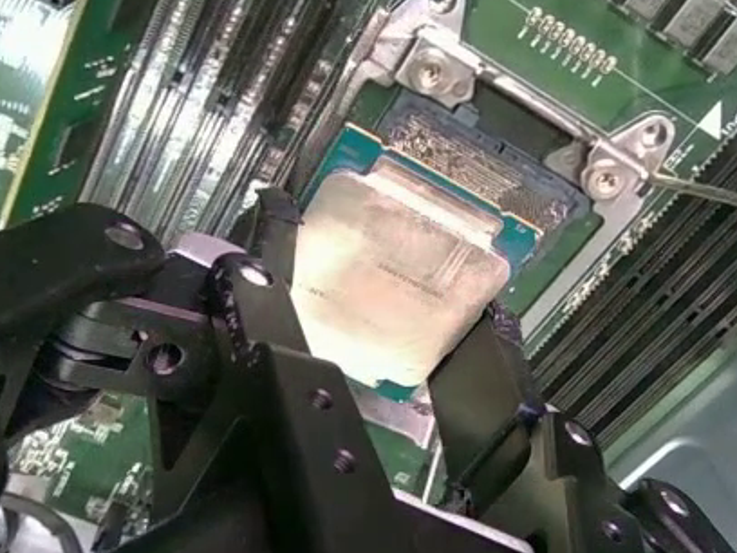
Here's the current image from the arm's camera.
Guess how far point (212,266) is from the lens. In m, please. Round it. Approx. 0.11 m
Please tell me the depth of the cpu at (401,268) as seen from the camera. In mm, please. Approx. 143 mm
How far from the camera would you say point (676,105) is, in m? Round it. Approx. 0.16 m
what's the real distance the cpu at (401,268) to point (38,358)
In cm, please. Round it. Approx. 7 cm
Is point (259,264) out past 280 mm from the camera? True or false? False
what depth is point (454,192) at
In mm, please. Approx. 141 mm
